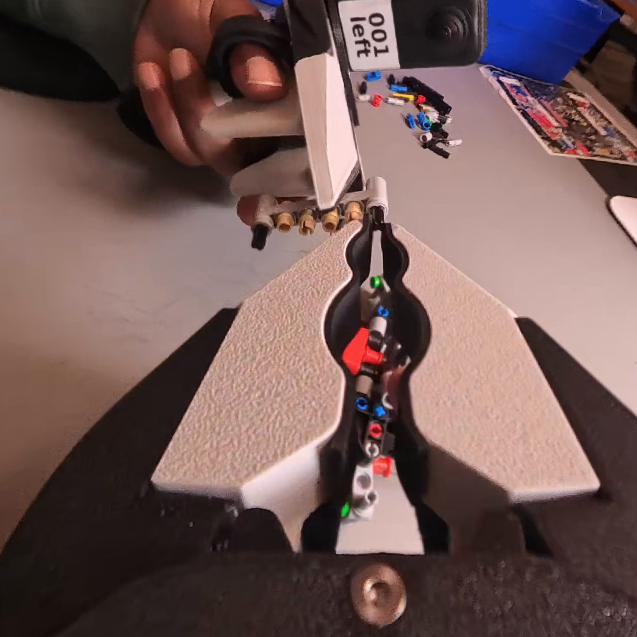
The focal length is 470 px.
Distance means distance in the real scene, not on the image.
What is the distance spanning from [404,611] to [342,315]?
0.058 m

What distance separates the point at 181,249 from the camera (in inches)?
9.30

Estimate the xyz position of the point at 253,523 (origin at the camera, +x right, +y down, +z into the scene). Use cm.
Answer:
(-0.7, 2.5, 6.4)

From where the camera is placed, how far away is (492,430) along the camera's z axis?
7.1cm

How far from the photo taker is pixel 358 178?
0.173 meters

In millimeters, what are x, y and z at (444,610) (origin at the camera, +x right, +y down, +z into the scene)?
(14, 30, 51)

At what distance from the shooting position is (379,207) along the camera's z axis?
15.2cm

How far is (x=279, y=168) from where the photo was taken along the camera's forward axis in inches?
8.17

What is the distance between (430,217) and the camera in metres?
0.308

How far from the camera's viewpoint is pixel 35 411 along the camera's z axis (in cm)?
18.0

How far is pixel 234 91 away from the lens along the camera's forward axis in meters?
0.194

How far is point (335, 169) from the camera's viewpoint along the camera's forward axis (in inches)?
6.06

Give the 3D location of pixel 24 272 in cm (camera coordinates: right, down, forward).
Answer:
(-11.7, -2.2, 20.8)
